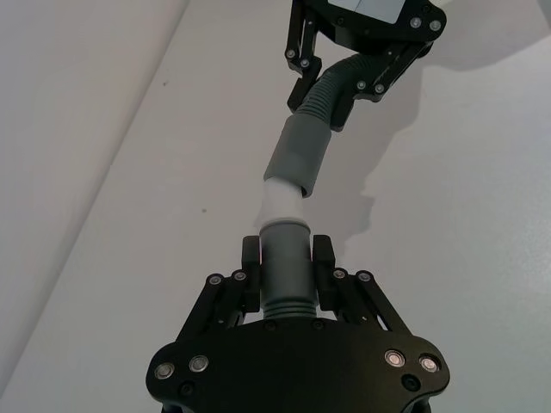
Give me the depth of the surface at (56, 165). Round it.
Approx. 44 cm

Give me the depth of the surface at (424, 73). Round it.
Approx. 38 cm

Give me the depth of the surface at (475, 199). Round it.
Approx. 28 cm

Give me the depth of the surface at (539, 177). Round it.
Approx. 28 cm

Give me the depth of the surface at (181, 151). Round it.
Approx. 42 cm

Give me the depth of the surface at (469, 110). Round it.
Approx. 33 cm

